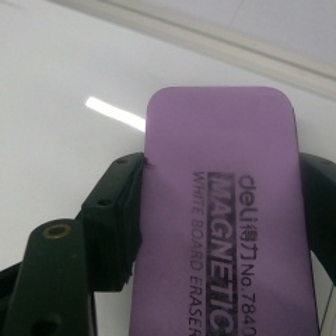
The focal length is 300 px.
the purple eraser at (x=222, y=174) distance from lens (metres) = 0.091
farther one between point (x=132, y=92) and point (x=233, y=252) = point (x=132, y=92)
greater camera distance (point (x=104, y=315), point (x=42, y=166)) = point (x=42, y=166)
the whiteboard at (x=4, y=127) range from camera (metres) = 0.143
